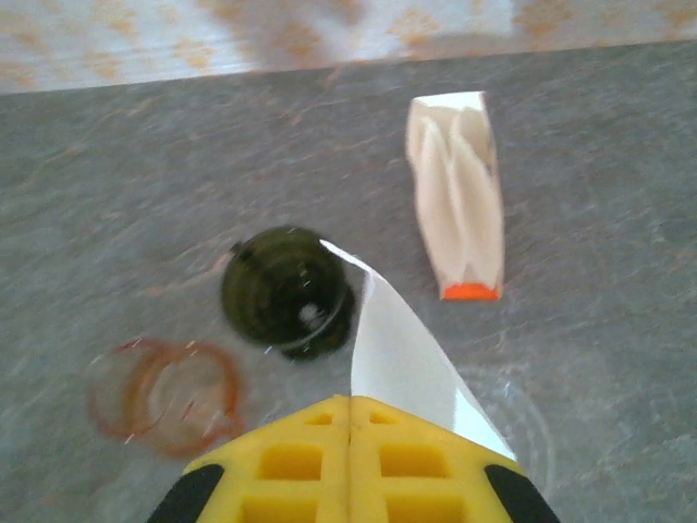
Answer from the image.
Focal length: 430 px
Question: If the arm carries something sideways from the dark dripper to the filter pack, which direction does it move across the picture, left or right?
Answer: right

Question: Would nudging the camera leftward bring the filter pack closer to the middle of the view?
Answer: no

Question: After applying np.flipud to the image, which would appear higher, the filter pack or the dark dripper?
Answer: the dark dripper

